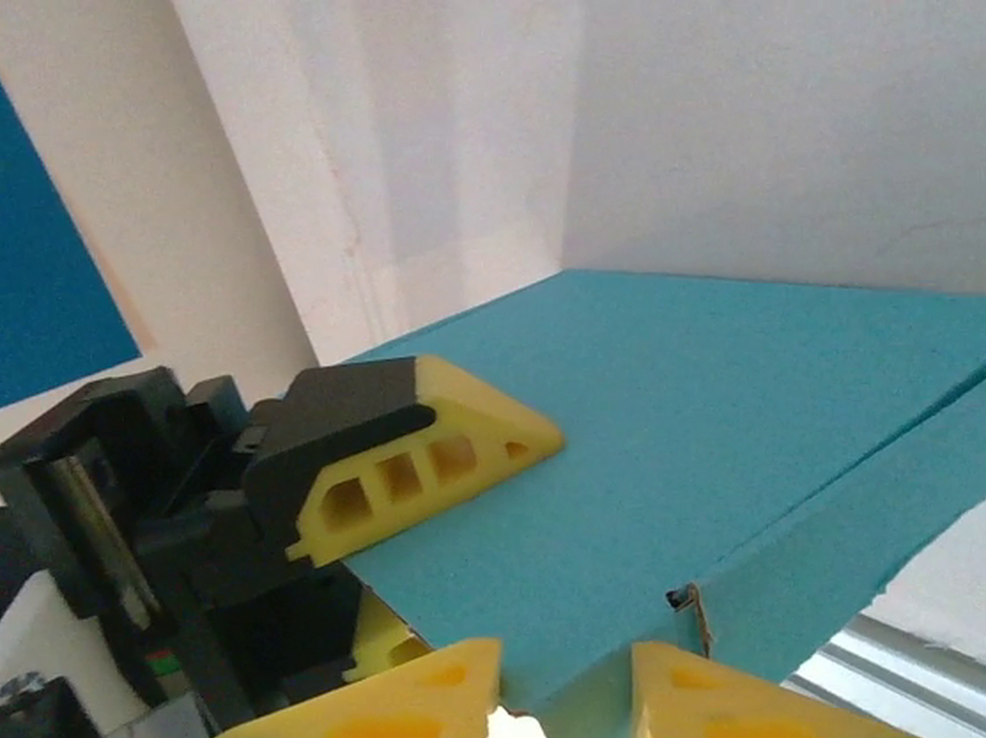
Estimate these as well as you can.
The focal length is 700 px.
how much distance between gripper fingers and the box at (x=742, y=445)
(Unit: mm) My estimate: 62 millimetres.
